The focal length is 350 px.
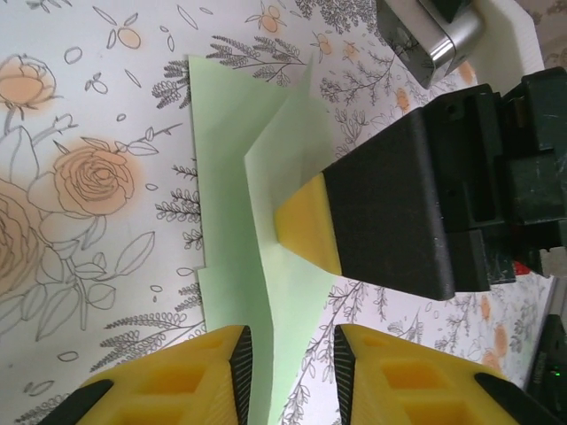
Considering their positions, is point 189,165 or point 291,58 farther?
point 291,58

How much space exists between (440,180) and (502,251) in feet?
0.123

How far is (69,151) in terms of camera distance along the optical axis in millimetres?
123

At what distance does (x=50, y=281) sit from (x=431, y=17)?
16.4cm

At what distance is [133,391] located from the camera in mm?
60

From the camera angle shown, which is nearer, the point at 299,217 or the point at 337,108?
the point at 299,217

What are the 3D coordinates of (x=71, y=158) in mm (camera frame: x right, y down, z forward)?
(-77, -20, 123)

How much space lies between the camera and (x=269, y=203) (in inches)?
6.97

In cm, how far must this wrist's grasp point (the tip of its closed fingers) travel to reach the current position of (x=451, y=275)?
5.5

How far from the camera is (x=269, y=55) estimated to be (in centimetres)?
19.9

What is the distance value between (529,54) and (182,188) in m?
0.139

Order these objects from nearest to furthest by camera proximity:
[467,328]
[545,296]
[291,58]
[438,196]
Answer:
1. [438,196]
2. [291,58]
3. [467,328]
4. [545,296]

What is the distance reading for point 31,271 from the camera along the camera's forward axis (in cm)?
10.9

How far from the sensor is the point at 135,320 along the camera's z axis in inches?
4.96

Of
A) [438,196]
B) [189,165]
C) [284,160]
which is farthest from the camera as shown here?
[284,160]

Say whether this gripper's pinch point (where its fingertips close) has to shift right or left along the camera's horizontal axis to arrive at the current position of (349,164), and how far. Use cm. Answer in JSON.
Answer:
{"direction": "right", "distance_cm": 1.9}

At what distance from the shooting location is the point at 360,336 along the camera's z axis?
80mm

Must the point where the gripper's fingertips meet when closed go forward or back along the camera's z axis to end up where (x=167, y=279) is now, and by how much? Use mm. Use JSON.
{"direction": "forward", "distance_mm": 43}

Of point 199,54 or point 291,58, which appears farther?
point 291,58

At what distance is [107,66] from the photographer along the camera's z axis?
5.42 inches

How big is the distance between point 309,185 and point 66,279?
8.8 cm

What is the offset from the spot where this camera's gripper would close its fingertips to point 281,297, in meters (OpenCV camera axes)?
(-0.004, 0.007, 0.076)

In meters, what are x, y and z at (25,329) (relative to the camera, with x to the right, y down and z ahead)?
(-0.081, 0.036, 0.105)

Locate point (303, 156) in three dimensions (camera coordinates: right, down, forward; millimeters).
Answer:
(10, -33, 200)

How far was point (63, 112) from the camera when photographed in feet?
0.407

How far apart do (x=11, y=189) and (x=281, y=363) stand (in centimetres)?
12.7

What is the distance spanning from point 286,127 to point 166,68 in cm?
7.0
